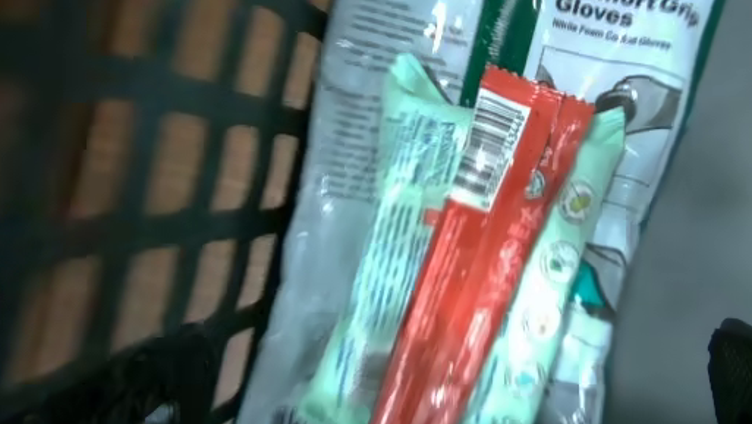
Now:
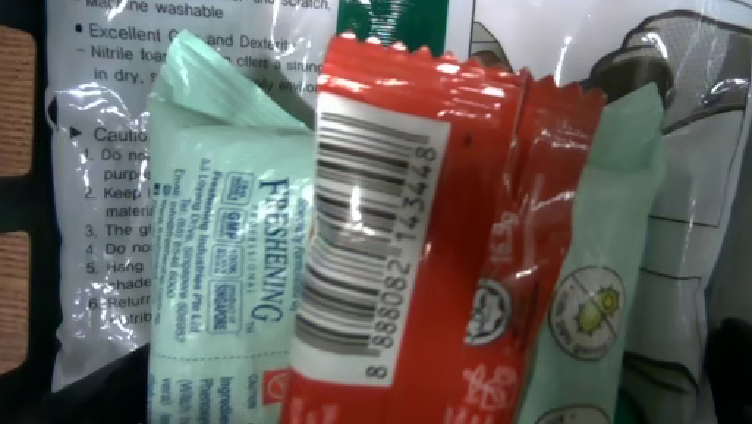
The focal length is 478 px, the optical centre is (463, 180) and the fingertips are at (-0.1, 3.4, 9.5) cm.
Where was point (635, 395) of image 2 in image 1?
[591, 262]
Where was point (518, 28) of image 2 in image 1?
[562, 71]
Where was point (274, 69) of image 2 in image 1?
[432, 73]
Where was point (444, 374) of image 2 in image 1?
[513, 208]
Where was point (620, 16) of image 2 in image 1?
[614, 73]
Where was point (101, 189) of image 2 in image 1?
[336, 119]
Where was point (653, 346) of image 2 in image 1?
[606, 239]
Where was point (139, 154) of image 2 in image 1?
[361, 105]
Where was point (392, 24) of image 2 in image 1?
[497, 59]
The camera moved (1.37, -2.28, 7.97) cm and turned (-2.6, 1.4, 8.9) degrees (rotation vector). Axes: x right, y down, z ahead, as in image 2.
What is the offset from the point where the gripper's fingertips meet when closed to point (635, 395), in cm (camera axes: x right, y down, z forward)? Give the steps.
Match in image 1: (591, 262)
Lens distortion: small
With the camera's turn undone = (591, 262) rotated by (2.6, -1.4, -8.9) degrees = (587, 220)
Disparity in y = 220 − 395 = -175 px
Pixels from centre = 220 − 180 = 40 px
Depth = (focal length × move down − pixels from centre × move ahead) ÷ disparity = (478 × (-2.28) − 40 × 7.97) ÷ (-175) = (-1089.84 − 318.8) ÷ (-175) = -1408.64 ÷ (-175) = 8.0 cm
Right of the camera = (x − centre x) × depth ÷ focal length = (635 − 463) × 8.0 ÷ 478 = 2.9 cm
Down from the camera = (y − centre y) × depth ÷ focal length = (395 − 180) × 8.0 ÷ 478 = 3.6 cm
From the fingertips = (right, down, depth) − fingertips = (2.9, 3.6, 8.0) − (-0.1, 3.4, 9.5) = (3.0, 0.2, -1.5) cm
Is that point where the fingertips would close? maybe
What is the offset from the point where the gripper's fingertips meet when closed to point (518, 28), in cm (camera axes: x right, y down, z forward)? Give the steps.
Match in image 1: (562, 71)
Lens distortion: small
With the camera's turn undone = (562, 71) rotated by (2.6, -1.4, -8.9) degrees = (531, 35)
Disparity in x = 531 − 518 = 13 px
Pixels from centre = 531 − 463 = 68 px
Depth = (focal length × move right − pixels from centre × move ahead) ÷ disparity = (478 × 1.37 − 68 × 7.97) ÷ 13 = (654.86 − 541.96) ÷ 13 = 112.9 ÷ 13 = 8.7 cm
Right of the camera = (x − centre x) × depth ÷ focal length = (518 − 463) × 8.7 ÷ 478 = 1.0 cm
Down from the camera = (y − centre y) × depth ÷ focal length = (28 − 180) × 8.7 ÷ 478 = -2.8 cm
From the fingertips = (right, down, depth) − fingertips = (1.0, -2.8, 8.7) − (-0.1, 3.4, 9.5) = (1.1, -6.2, -0.8) cm
Is that point where the fingertips would close? no
